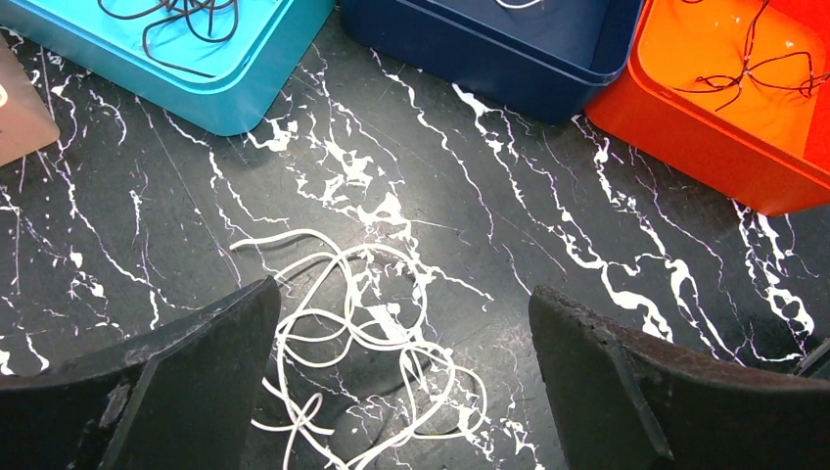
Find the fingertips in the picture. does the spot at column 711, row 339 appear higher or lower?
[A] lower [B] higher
[A] lower
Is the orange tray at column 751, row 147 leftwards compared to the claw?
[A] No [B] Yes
[A] No
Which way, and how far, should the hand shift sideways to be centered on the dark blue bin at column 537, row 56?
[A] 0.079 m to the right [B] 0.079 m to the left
[A] 0.079 m to the right
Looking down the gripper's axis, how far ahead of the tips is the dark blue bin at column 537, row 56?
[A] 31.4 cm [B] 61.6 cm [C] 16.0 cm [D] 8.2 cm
[C] 16.0 cm
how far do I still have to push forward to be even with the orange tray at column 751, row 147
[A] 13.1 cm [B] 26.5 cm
[A] 13.1 cm
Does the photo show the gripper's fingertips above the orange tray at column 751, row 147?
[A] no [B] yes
[A] no
